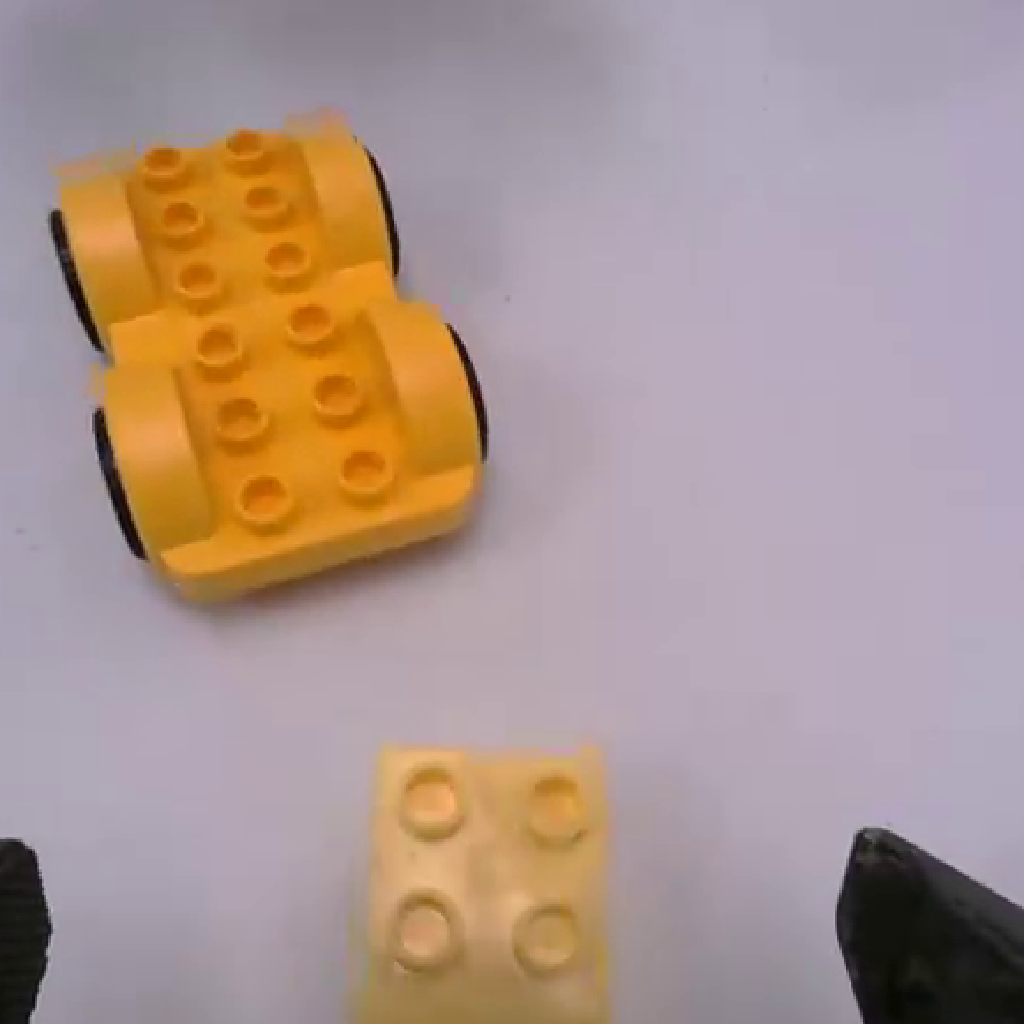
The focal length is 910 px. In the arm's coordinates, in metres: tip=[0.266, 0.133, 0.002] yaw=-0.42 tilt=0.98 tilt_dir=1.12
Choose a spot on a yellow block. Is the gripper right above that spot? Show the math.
Yellow block: pixel (485, 1009)
Spot straight below the gripper: (435, 914)
Offset right in the image ≈ 0.006 m
Offset up in the image ≈ -0.011 m
Image right, in the arm's axes = (cos(yaw), sin(yaw)) = (cos(-0.42), sin(-0.42)) = (0.913, -0.408)
Image up, in the arm's axes = (-sin(yaw), cos(yaw)) = (0.408, 0.913)
Move = offset right × image right + offset up × image up = 0.006 × (0.913, -0.408) + (-0.011) × (0.408, 0.913) = (0.001, -0.012) m
Goal = tip + move = (0.266, 0.133) + (0.001, -0.012) = (0.267, 0.121) m
Length of the move = √(0.001² + (-0.012)²) = 0.012 m
Lined up (within 0.02 m)? 0.012 < 0.02, so yes
